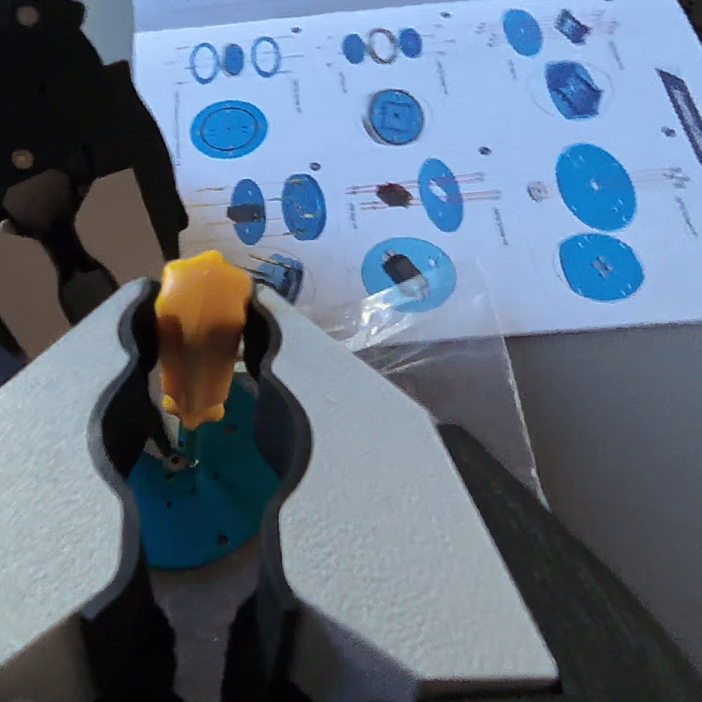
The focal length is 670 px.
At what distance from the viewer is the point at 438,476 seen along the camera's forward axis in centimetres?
9.0

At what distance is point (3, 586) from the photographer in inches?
2.57

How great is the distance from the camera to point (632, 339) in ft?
0.98

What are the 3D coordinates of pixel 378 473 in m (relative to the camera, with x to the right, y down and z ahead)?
(0.003, 0.016, 0.089)

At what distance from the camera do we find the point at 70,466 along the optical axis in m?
0.08

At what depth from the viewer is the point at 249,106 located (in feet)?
1.14

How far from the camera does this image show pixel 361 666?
0.07m

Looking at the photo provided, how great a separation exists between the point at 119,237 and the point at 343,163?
14.7 cm

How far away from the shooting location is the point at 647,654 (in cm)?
7.2

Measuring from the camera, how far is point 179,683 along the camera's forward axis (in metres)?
0.21

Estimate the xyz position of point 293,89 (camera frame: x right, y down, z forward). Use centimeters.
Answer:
(-3.3, -13.4, 35.3)

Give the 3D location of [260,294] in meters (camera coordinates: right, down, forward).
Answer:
(-0.018, -0.011, 0.129)

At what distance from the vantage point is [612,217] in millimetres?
330
